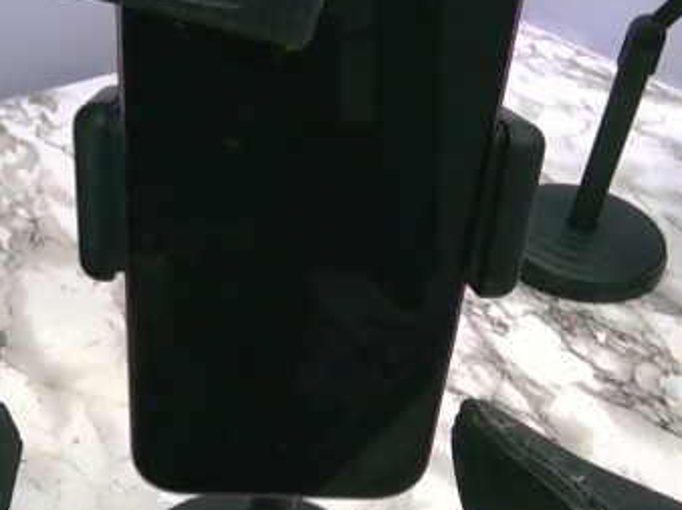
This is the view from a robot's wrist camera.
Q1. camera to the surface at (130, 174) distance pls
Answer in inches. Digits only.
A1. 5.9

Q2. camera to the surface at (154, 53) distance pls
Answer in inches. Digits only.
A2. 5.5

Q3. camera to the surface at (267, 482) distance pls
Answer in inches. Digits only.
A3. 7.3

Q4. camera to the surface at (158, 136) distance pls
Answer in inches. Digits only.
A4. 5.8

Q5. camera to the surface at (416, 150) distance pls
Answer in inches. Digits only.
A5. 6.0

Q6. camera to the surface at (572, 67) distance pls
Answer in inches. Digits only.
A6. 30.2

